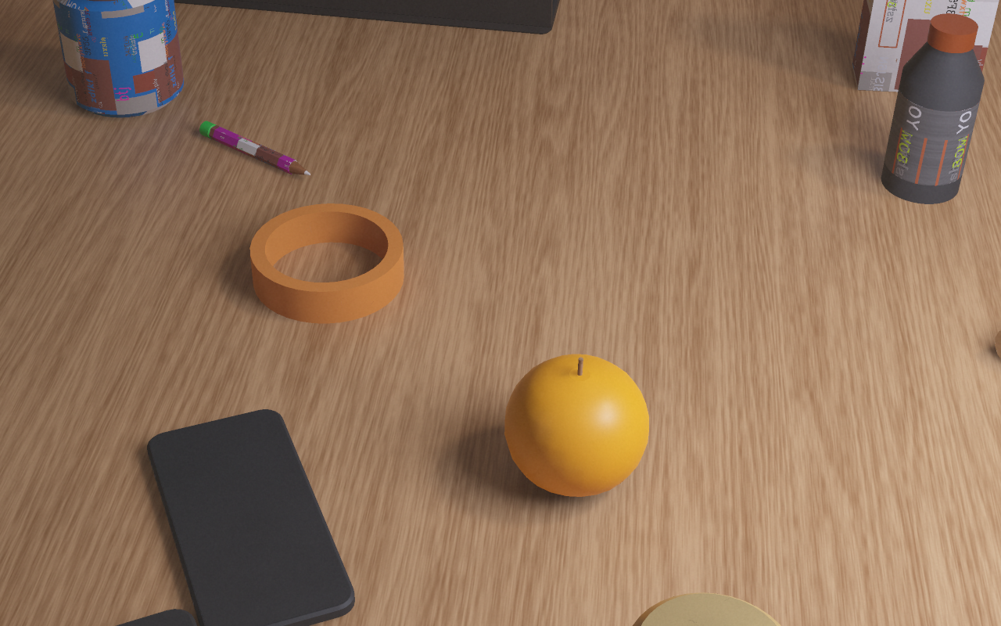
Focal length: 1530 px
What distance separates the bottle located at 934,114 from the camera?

The bottle located at 934,114 is at a depth of 999 mm.

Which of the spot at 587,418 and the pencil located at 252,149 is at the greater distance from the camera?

Of the spot at 587,418 and the pencil located at 252,149, the more distant from the viewpoint is the pencil located at 252,149.

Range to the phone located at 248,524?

Seen from the camera, the phone located at 248,524 lies at a depth of 782 mm.

